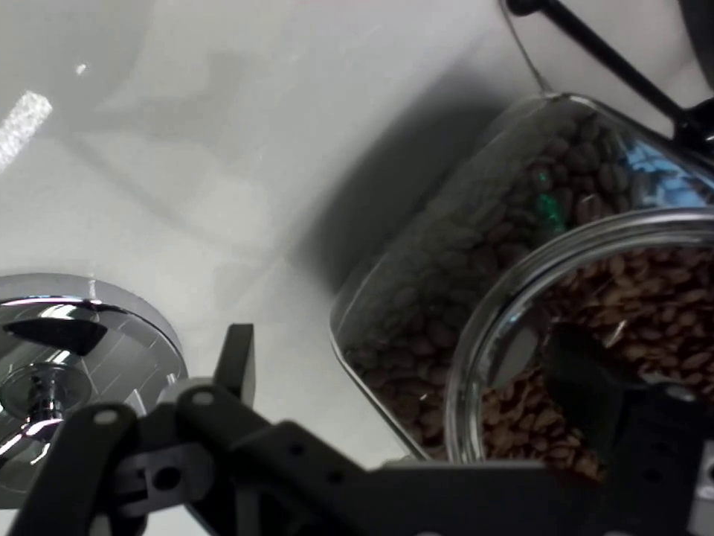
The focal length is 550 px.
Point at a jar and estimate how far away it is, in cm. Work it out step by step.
Location: (570, 166)
Edge pixels: (352, 378), (665, 140)
Size in the image = √((665 − 352)² + (378 − 140)²) = 393 px
Physical size ≈ 12.8 cm
Distance from the camera = focal length × physical size / size in the image = 550 × 12.8 / 393 = 17.9 cm
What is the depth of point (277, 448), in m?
0.09
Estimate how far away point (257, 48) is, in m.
0.20
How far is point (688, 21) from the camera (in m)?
0.26
